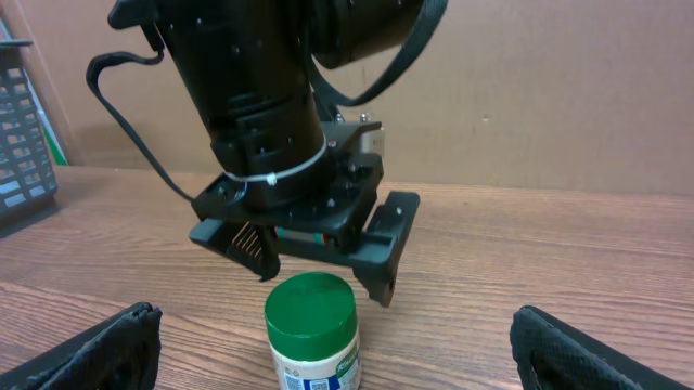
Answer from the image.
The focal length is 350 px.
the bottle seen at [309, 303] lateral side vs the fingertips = Left
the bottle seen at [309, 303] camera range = 252 millimeters
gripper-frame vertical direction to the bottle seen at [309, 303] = Down
